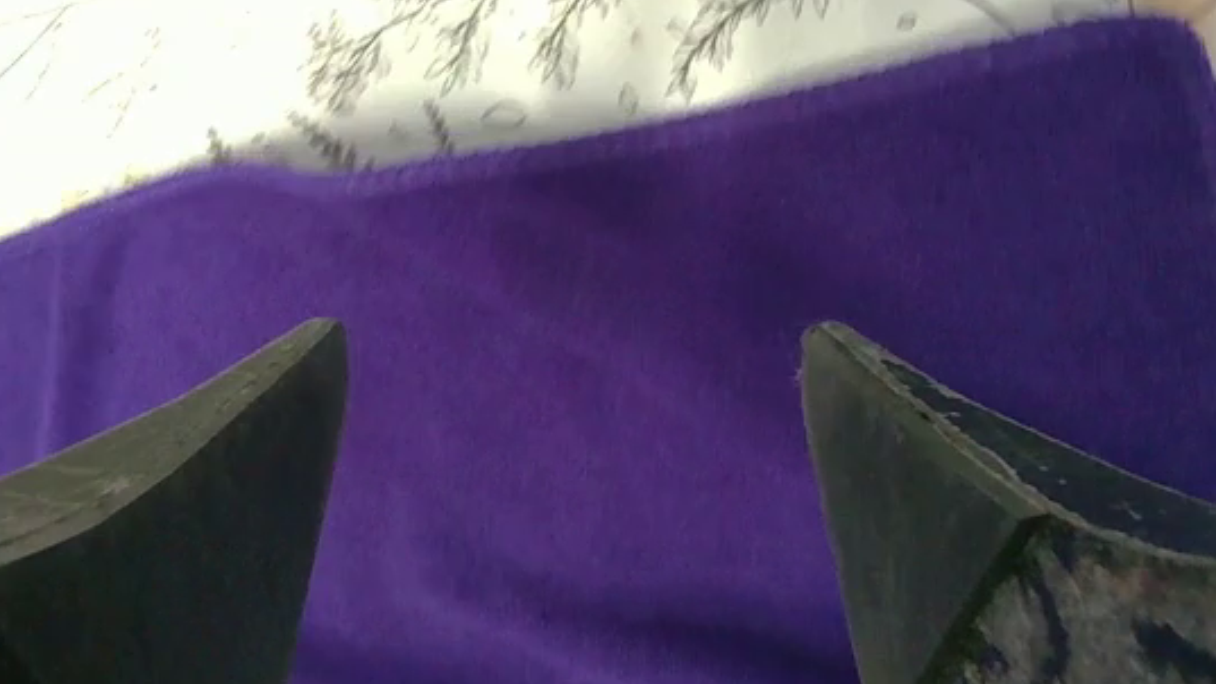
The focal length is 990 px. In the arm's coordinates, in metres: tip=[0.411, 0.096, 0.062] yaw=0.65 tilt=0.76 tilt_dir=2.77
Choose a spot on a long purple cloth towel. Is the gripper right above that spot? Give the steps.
Long purple cloth towel: pixel (979, 202)
Where the gripper would land: (703, 242)
Offset right in the picture ~ 0.052 m
Offset up in the picture ~ 0.013 m
Picture right, in the arm's axes = (cos(yaw), sin(yaw)) = (cos(0.65), sin(0.65)) = (0.796, 0.605)
Picture up, in the arm's axes = (-sin(yaw), cos(yaw)) = (-0.605, 0.796)
Move = offset right * picture right + offset up * picture up = 0.052 * (0.796, 0.605) + 0.013 * (-0.605, 0.796) = (0.034, 0.042) m
Target = tip + move = (0.411, 0.096) + (0.034, 0.042) = (0.445, 0.138) m
Length of the move = sqrt(0.034**2 + 0.042**2) = 0.054 m
Lined up (within 0.02 m)? 0.054 >= 0.02, so no
